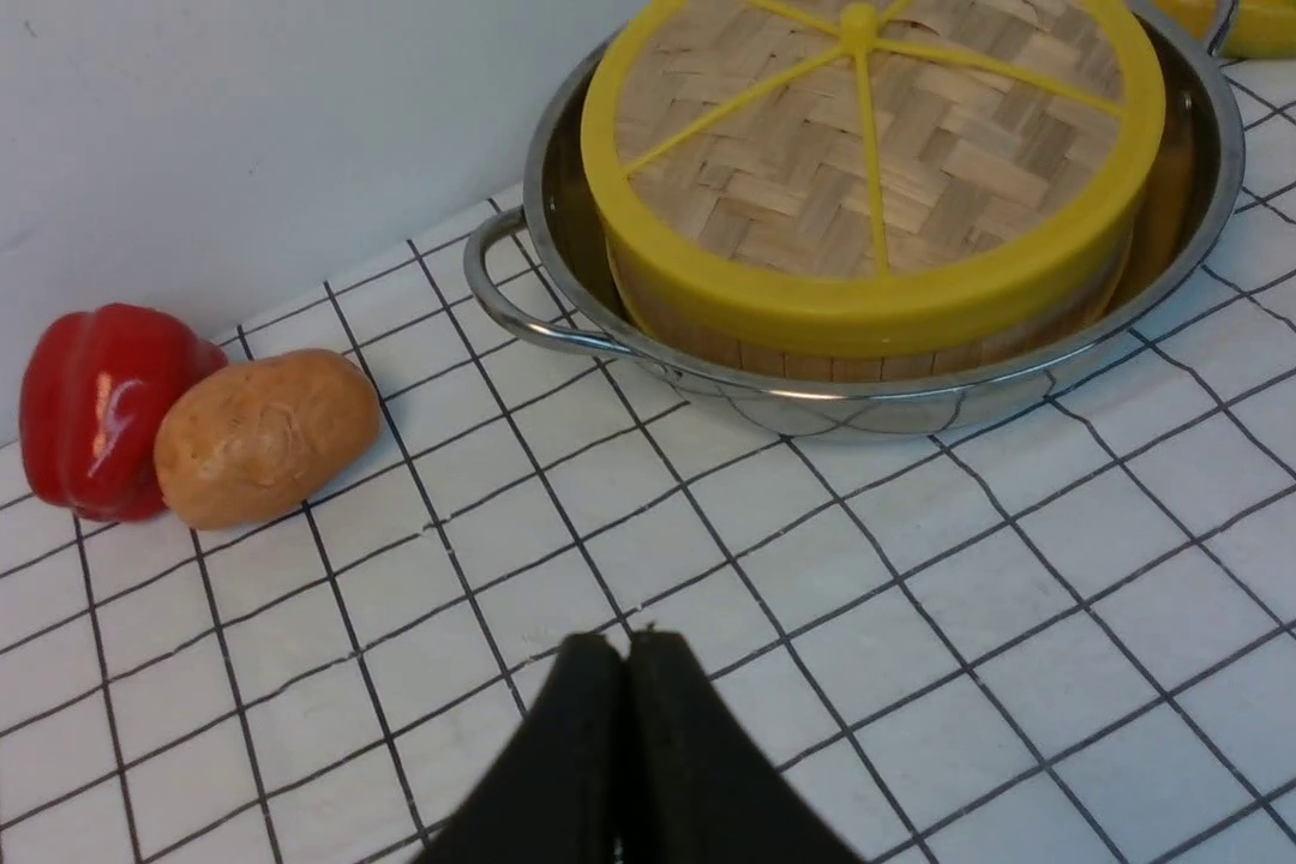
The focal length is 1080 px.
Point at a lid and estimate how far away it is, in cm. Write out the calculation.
Position in the image: (841, 241)
Edges: (588, 177), (1145, 177)
Apparent size = 1145 − 588 = 557 px
True size ≈ 20.2 cm
Depth = focal length × true size ÷ apparent size = 1080 × 20.2 ÷ 557 = 39.2 cm
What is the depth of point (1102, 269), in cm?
38.8
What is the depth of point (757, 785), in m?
0.084
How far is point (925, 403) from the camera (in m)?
0.374
